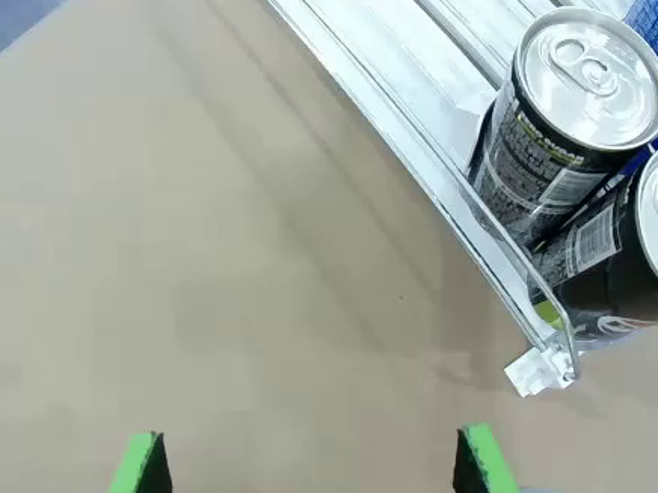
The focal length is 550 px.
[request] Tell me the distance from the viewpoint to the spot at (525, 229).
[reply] 8.5 inches
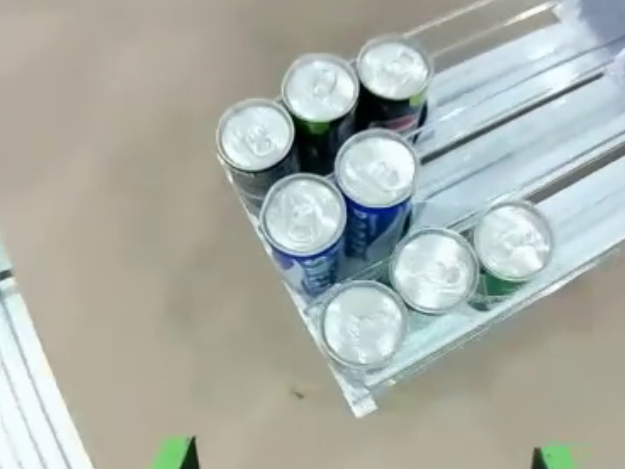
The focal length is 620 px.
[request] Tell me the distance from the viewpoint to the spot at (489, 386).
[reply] 18.3 inches
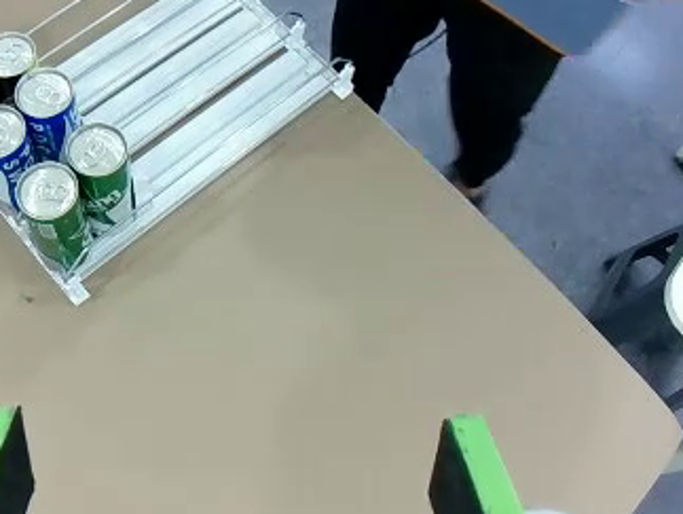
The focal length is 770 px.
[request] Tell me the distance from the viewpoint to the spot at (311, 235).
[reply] 29.8 inches
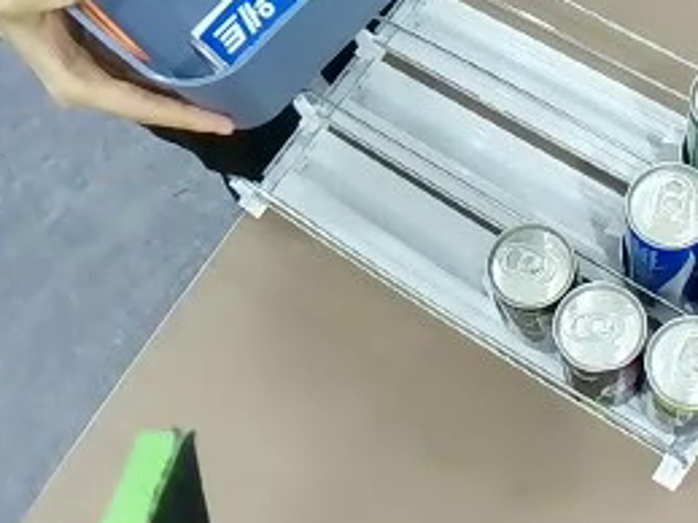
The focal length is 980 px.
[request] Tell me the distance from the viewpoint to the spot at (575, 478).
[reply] 24.3 inches
